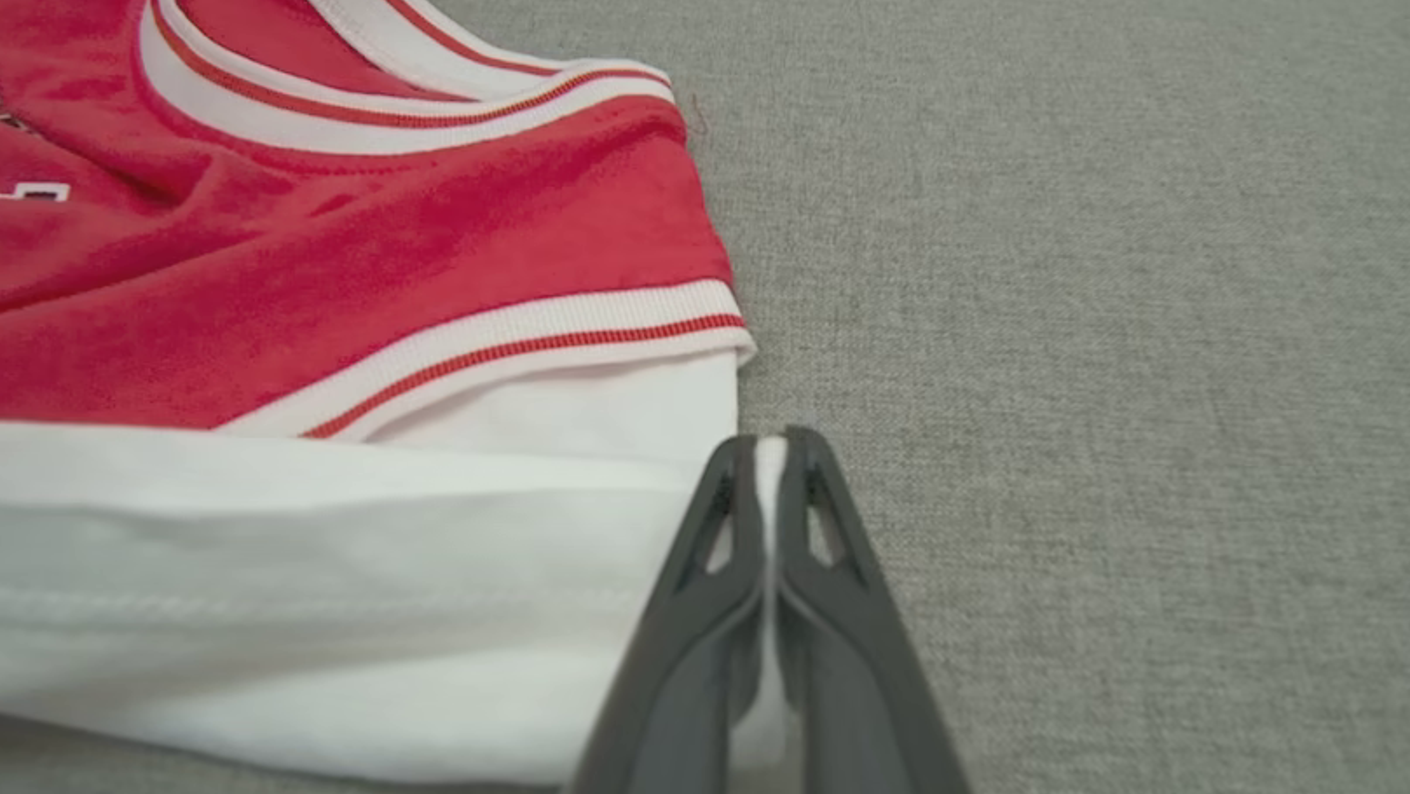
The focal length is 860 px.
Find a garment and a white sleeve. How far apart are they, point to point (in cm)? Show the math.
Garment: pixel (95, 184), depth ≈ 17.5 cm
White sleeve: pixel (304, 606), depth ≈ 11.4 cm
Gap across the image ≈ 10.4 cm
Depth gap = 17.5 − 11.4 = 6.1 cm
Distance = √(gap across the image² + depth gap²) = √(10.4² + 6.1²) = 12.1 cm
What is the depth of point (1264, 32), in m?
0.26
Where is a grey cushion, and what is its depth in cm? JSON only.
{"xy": [1311, 288], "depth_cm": 17.5}
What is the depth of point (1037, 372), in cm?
15.7
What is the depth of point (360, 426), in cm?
13.6
